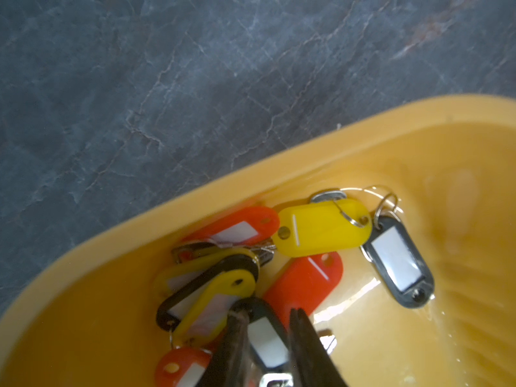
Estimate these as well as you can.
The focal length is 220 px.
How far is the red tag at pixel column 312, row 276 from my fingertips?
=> Something like 2.6 centimetres.
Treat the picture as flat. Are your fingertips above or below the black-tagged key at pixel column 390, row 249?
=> The fingertips appear below the black-tagged key at pixel column 390, row 249 in the picture.
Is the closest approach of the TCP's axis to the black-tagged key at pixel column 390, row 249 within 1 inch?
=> no
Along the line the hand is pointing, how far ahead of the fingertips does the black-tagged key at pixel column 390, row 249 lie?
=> Roughly 2.0 centimetres ahead of the tips.
